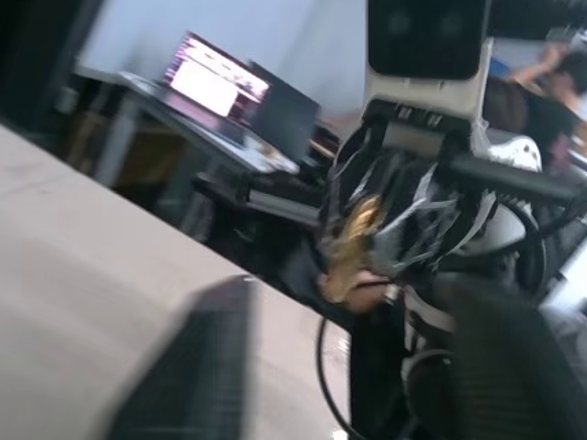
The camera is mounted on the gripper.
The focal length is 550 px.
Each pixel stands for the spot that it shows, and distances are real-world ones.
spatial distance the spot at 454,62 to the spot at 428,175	47 mm
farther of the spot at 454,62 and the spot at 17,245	The spot at 17,245
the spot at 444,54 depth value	184 mm
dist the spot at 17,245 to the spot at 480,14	399 mm
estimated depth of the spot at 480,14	172 mm
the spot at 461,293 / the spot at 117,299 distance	387 mm
